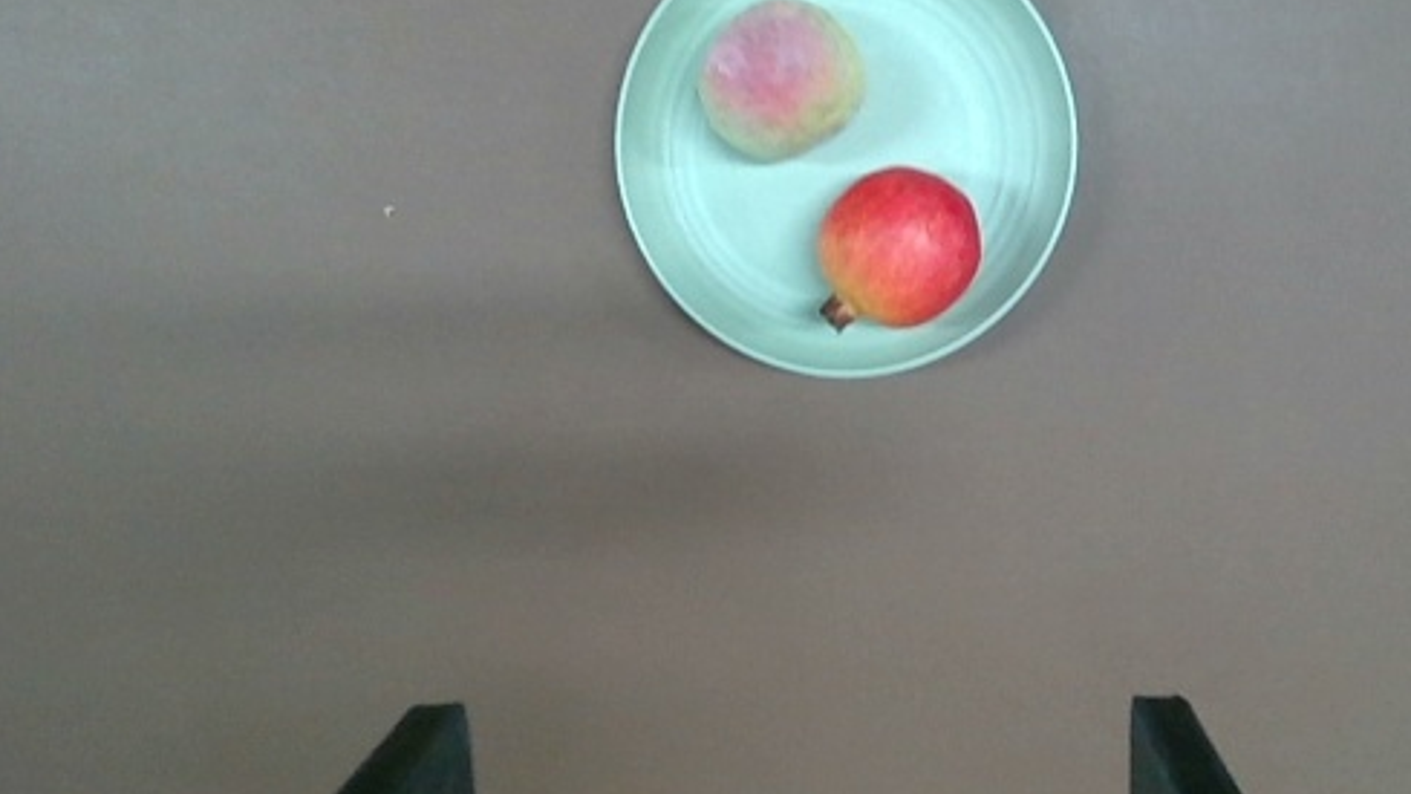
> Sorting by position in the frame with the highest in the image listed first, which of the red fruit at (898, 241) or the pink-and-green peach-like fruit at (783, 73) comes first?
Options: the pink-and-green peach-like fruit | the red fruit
the pink-and-green peach-like fruit
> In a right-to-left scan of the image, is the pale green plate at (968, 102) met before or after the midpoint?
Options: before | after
before
